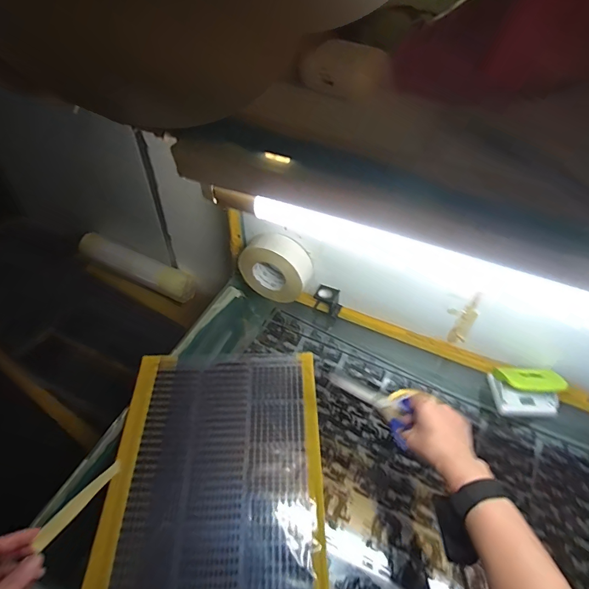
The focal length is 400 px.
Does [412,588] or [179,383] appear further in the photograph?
[179,383]

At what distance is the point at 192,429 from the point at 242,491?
0.445ft

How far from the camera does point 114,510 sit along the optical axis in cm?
59.9

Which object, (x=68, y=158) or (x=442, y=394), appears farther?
(x=68, y=158)

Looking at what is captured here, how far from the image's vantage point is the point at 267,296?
0.844 metres

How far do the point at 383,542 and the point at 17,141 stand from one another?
4.060 feet

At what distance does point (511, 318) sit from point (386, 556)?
2.295 ft

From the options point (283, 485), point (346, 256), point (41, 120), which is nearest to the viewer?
point (283, 485)

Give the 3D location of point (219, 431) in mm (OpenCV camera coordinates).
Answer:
(-128, 232, 686)

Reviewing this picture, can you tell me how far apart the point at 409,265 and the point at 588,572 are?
22.06 inches

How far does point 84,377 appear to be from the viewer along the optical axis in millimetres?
1245

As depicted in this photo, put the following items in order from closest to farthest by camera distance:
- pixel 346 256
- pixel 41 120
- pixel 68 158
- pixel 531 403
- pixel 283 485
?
pixel 283 485
pixel 531 403
pixel 346 256
pixel 41 120
pixel 68 158

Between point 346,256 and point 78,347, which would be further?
point 78,347

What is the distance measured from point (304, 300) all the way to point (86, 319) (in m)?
0.776

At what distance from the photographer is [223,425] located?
69.5 centimetres

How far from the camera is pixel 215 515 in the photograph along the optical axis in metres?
0.604

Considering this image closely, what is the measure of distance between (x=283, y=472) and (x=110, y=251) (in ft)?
3.116

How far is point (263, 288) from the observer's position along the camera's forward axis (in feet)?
2.802

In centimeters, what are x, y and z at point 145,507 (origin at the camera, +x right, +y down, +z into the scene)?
(-22.5, 32.1, 60.8)

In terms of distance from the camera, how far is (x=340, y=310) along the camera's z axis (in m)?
0.892

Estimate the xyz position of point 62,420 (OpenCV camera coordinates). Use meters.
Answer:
(-0.713, 0.387, 1.244)

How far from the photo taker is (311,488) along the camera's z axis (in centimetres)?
62.6

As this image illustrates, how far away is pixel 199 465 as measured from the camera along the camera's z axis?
648 mm
